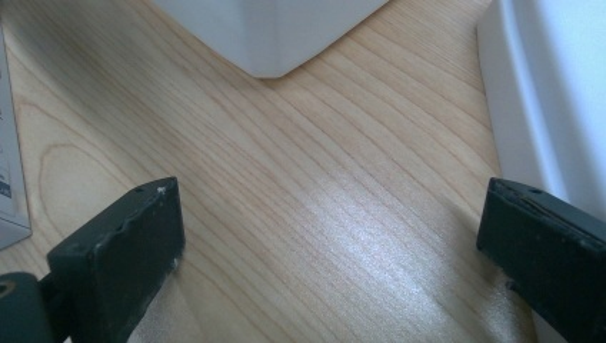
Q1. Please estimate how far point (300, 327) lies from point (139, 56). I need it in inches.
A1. 5.0

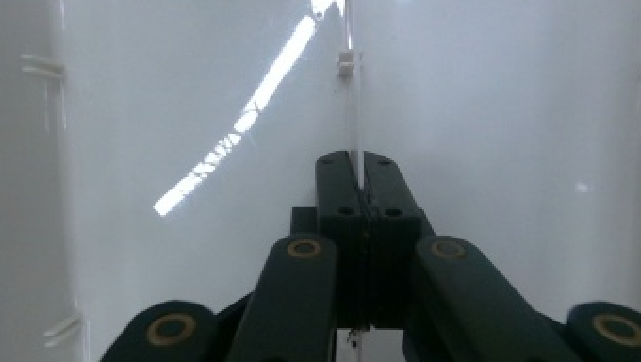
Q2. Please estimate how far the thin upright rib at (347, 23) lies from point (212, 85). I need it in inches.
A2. 2.0

